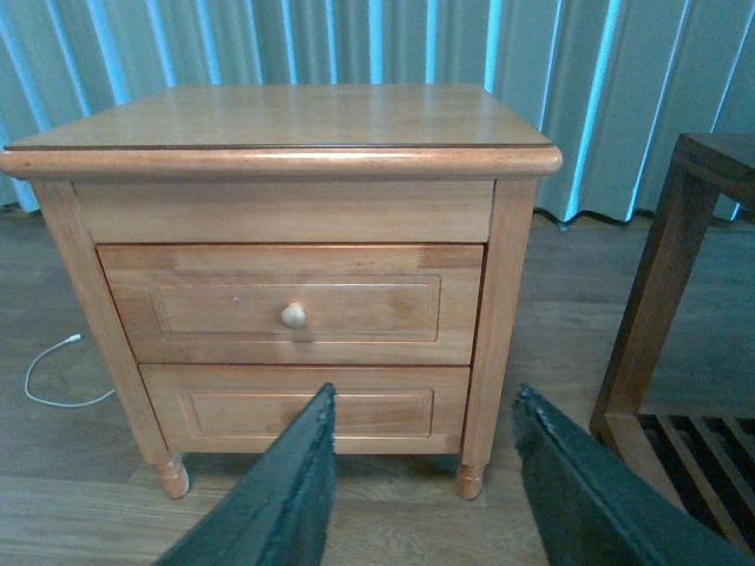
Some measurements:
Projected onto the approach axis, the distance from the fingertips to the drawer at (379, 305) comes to 33.6 cm.
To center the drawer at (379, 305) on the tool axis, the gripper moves 0.8 cm to the left and 18.9 cm down.
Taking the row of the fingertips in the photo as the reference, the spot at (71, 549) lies below it.
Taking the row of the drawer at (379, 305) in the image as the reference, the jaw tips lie below it.
